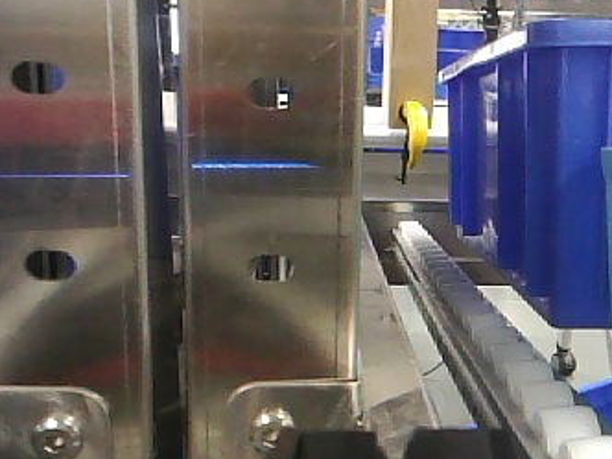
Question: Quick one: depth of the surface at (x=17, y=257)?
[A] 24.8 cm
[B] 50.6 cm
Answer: A

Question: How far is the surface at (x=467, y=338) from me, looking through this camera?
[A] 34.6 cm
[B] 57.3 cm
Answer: B

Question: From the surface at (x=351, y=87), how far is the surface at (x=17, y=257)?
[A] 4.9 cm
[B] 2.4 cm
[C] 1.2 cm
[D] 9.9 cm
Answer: D

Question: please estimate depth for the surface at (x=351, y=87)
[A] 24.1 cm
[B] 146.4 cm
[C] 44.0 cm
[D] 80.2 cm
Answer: A

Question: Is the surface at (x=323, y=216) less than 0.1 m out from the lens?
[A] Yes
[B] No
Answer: B

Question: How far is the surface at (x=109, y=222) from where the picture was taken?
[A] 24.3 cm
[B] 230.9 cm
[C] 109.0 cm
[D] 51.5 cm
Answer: A

